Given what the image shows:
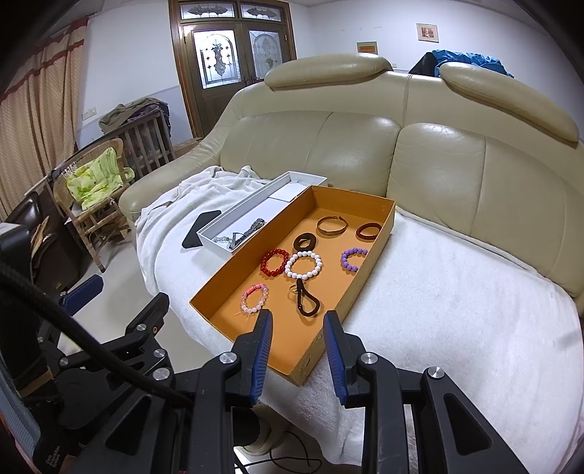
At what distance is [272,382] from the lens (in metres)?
0.274

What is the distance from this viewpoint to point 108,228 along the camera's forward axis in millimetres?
1297

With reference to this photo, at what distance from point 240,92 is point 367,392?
133.5 cm

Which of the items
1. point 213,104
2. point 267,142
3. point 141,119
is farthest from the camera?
point 213,104

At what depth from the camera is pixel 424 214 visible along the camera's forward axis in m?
0.468

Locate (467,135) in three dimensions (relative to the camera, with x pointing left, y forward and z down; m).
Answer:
(-0.432, 0.379, -0.305)

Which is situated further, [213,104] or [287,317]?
[213,104]

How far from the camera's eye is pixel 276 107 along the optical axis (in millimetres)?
788

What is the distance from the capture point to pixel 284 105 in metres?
0.764

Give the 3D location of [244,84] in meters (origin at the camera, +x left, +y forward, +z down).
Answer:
(0.781, 2.591, -2.609)

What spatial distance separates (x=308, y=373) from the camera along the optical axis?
26.4cm

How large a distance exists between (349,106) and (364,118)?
9.7 centimetres

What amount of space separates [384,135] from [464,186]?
27.1cm

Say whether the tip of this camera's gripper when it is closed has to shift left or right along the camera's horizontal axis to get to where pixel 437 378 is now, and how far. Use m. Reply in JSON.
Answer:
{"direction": "right", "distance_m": 0.051}

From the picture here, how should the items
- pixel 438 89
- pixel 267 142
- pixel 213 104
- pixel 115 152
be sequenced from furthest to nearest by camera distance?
pixel 213 104 > pixel 115 152 > pixel 267 142 > pixel 438 89

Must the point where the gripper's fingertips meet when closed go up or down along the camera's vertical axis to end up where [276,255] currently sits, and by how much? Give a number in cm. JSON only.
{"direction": "up", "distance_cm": 3.9}

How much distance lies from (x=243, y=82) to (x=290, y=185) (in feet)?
10.477

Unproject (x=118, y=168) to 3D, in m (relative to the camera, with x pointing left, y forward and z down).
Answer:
(1.156, 1.034, -0.577)

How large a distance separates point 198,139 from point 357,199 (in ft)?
8.587

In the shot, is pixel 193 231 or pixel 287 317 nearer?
pixel 287 317

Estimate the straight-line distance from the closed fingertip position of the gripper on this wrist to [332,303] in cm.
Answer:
21.5

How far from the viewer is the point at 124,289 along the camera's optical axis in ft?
3.397

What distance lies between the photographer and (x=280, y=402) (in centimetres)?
26.1

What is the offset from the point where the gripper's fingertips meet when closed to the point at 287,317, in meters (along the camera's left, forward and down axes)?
(0.013, 0.203, 0.055)

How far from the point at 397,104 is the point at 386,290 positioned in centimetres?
59.4

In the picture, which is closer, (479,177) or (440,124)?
(479,177)

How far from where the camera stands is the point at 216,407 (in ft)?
0.173
